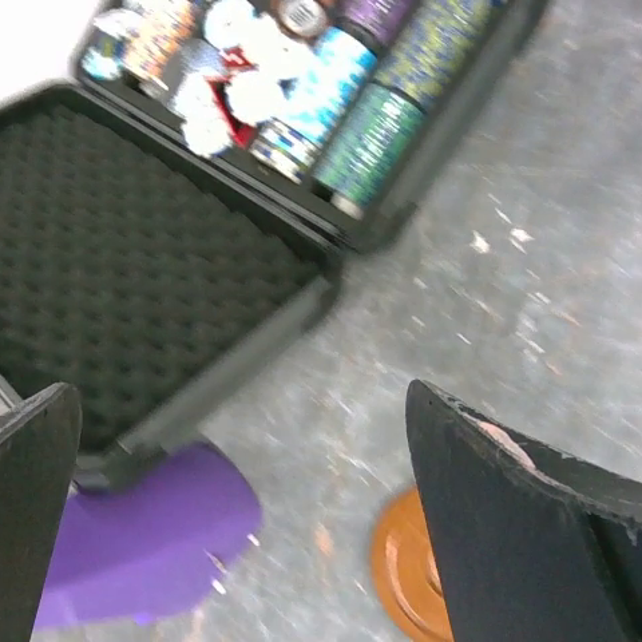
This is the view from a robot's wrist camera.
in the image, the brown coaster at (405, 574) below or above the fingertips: below
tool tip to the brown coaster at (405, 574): 29 cm
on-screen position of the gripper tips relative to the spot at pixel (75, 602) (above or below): above
